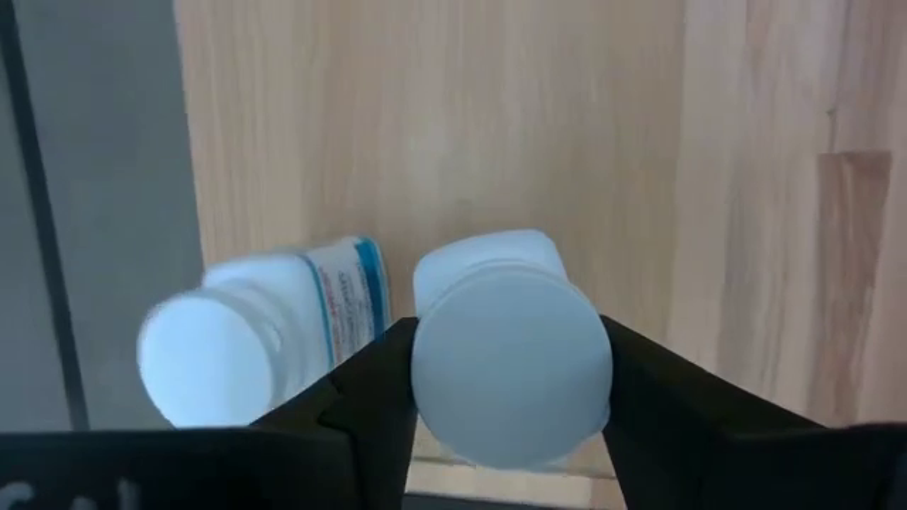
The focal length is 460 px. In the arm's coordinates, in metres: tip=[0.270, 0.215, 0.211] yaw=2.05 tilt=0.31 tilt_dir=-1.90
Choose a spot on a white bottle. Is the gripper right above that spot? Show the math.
White bottle: at (512, 364)
Going straight down, the gripper lands at: (500, 339)
Error right in the picture ≈ 0.006 m
Error up in the picture ≈ 0.003 m
Picture right, in the arm's axes = (cos(yaw), sin(yaw)) = (cos(2.05), sin(2.05)) = (-0.461, 0.887)
Picture up, in the arm's axes = (-sin(yaw), cos(yaw)) = (-0.887, -0.461)
Move = error right · picture right + error up · picture up = 0.006 · (-0.461, 0.887) + 0.003 · (-0.887, -0.461) = (-0.005, 0.004) m
New position = tip + move = (0.270, 0.215) + (-0.005, 0.004) = (0.265, 0.219) m
Length of the move = √((-0.005)² + 0.004²) = 0.006 m
Lined up (within 0.02 m)? 0.006 < 0.02, so yes
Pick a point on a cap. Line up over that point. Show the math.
Cap: at (424, 333)
Going straight down, the gripper lands at: (500, 339)
Error right in the picture ≈ -0.011 m
Error up in the picture ≈ 0.008 m
Picture right, in the arm's axes = (cos(yaw), sin(yaw)) = (cos(2.05), sin(2.05)) = (-0.461, 0.887)
Picture up, in the arm's axes = (-sin(yaw), cos(yaw)) = (-0.887, -0.461)
Move = error right · picture right + error up · picture up = -0.011 · (-0.461, 0.887) + 0.008 · (-0.887, -0.461) = (-0.002, -0.013) m
New position = tip + move = (0.270, 0.215) + (-0.002, -0.013) = (0.268, 0.202) m
Length of the move = √((-0.002)² + (-0.013)²) = 0.013 m
Lined up already (within 0.02 m)? 0.013 < 0.02, so yes
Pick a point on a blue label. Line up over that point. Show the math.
Blue label: at (373, 284)
Going straight down, the gripper lands at: (500, 339)
Error right in the picture ≈ -0.053 m
Error up in the picture ≈ 0.003 m
Picture right, in the arm's axes = (cos(yaw), sin(yaw)) = (cos(2.05), sin(2.05)) = (-0.461, 0.887)
Picture up, in the arm's axes = (-sin(yaw), cos(yaw)) = (-0.887, -0.461)
Move = error right · picture right + error up · picture up = -0.053 · (-0.461, 0.887) + 0.003 · (-0.887, -0.461) = (0.022, -0.048) m
New position = tip + move = (0.270, 0.215) + (0.022, -0.048) = (0.292, 0.167) m
Length of the move = √(0.022² + (-0.048)²) = 0.053 m
Lined up already (within 0.02 m)? 0.053 ≥ 0.02, so no
